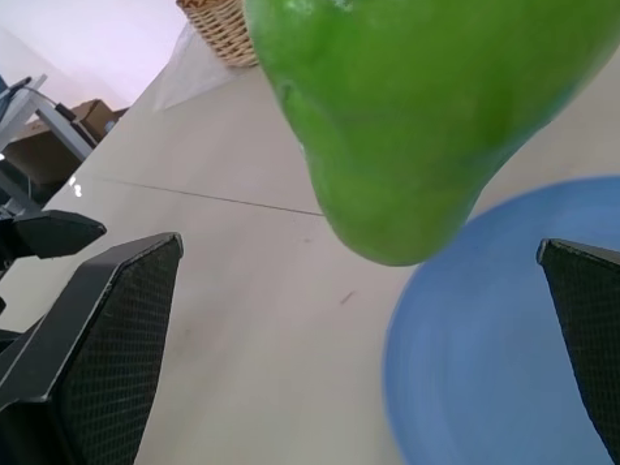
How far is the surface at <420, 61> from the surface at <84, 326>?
5.8 cm

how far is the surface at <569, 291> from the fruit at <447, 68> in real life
4.7 cm

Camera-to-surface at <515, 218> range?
29.0 cm

